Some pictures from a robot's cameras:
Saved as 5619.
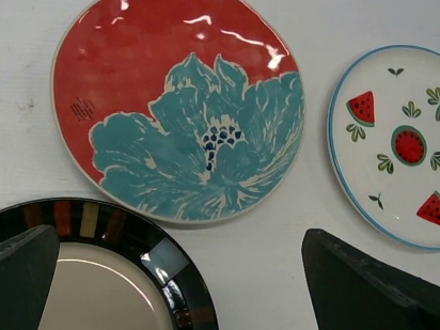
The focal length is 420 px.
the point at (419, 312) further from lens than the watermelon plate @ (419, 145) No.
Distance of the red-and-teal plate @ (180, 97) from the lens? 36.2 cm.
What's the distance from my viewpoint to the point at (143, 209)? 31.3 cm.
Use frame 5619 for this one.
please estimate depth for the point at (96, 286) 30.8 cm.
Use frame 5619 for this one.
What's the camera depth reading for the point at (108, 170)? 31.9 cm.
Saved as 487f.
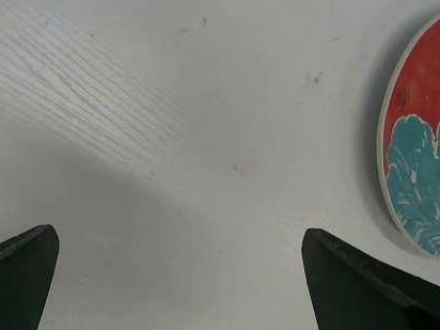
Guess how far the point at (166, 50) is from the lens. 26.7 cm.
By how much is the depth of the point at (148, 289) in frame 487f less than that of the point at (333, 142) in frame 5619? 11.0 cm.
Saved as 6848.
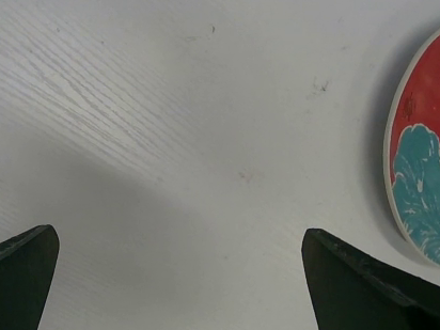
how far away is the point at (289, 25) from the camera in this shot 30.1 cm.
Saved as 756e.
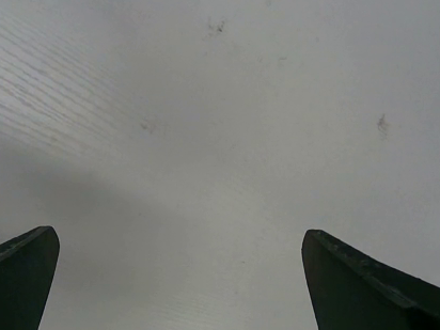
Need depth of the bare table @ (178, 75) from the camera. 29.1 cm.
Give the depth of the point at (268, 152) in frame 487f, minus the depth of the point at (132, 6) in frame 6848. 4.6 cm.
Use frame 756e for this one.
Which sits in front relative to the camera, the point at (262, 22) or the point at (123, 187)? The point at (123, 187).
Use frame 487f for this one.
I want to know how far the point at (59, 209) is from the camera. 24.7 cm.
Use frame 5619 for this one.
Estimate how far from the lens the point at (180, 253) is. 31.4 cm.
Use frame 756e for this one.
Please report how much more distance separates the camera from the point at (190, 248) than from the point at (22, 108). 6.9 cm.
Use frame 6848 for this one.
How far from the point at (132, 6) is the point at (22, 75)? 7.8 cm.
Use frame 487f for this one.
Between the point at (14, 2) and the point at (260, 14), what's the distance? 15.5 cm.
